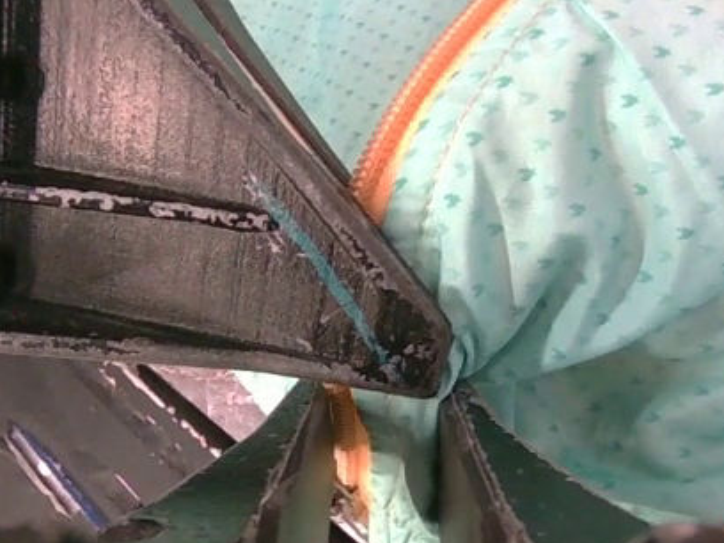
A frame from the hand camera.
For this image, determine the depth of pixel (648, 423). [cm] 15.6 centimeters
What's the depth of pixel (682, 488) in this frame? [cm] 15.9 centimeters
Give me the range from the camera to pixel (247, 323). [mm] 123 millimeters
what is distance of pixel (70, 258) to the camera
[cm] 12.5 centimeters
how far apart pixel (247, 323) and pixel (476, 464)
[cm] 4.6 centimeters
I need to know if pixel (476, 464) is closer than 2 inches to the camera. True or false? false
